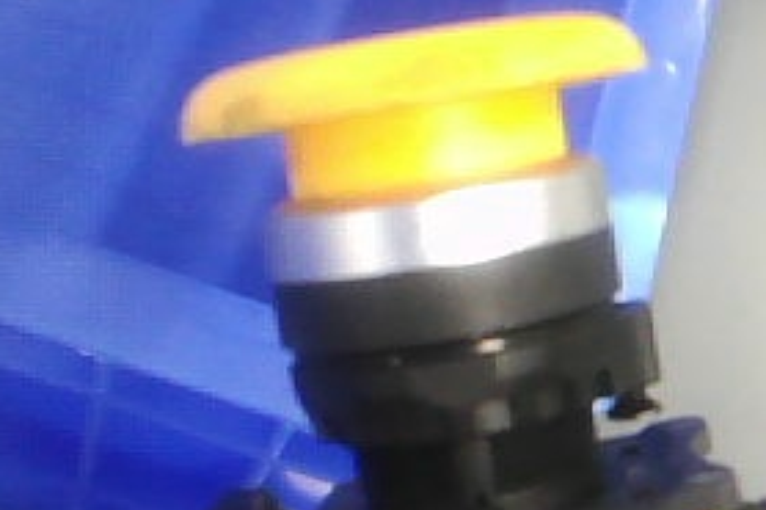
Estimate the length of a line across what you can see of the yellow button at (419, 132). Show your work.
True span ≈ 1.1 cm
Endpoints: (403, 35), (429, 187)
Span in the image = √((429 - 403)² + (187 - 35)²) = 154 px
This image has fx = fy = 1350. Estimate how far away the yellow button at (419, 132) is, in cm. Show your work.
Distance = focal length × true span / span in the image = 1350 × 1.1 / 154 = 9.6 cm
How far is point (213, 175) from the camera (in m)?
0.371
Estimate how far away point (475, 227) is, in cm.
9.8
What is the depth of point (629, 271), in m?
0.205
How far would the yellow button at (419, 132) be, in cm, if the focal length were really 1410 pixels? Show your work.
Distance = focal length × true span / span in the image = 1410 × 1.1 / 154 = 10.1 cm
